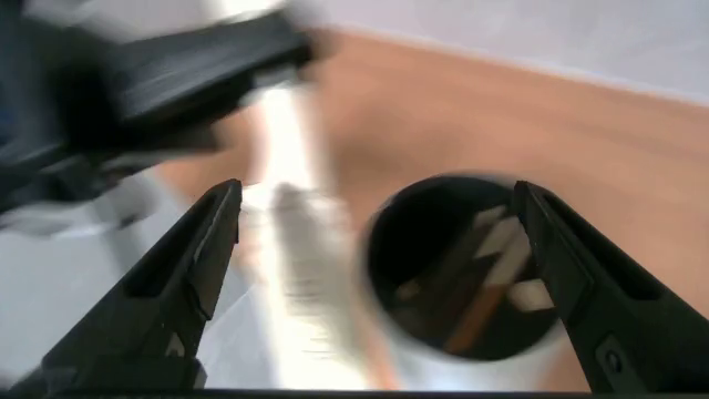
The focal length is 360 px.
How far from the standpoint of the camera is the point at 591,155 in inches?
21.08

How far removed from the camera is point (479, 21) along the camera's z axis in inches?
27.73

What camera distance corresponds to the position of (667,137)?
52.0 cm

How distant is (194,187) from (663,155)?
2.563 feet

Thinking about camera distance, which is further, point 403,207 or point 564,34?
point 564,34

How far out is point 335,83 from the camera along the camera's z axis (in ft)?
2.794

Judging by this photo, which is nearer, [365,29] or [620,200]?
[620,200]

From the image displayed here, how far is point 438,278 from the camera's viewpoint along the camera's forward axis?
24.0cm

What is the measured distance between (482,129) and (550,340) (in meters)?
0.486

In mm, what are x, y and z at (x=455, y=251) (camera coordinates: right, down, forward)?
(70, 37, 248)

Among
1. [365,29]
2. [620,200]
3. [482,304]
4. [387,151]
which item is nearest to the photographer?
[482,304]

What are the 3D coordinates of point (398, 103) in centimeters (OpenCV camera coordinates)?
(9.1, -19.0, 73.6)

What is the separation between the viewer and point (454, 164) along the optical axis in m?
0.581

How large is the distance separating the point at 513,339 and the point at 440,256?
0.069m

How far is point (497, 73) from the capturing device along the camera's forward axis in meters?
0.724

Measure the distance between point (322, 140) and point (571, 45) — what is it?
0.471m

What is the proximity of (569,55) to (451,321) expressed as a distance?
24.33 inches

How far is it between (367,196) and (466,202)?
0.323m

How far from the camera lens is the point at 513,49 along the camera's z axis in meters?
0.699

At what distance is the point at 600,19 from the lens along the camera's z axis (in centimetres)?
56.3

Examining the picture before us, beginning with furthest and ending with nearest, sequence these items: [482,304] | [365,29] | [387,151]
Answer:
[365,29]
[387,151]
[482,304]

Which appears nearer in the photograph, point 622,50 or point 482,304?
point 482,304

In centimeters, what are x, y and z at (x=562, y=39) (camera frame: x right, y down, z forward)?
(36.3, -27.3, 62.5)
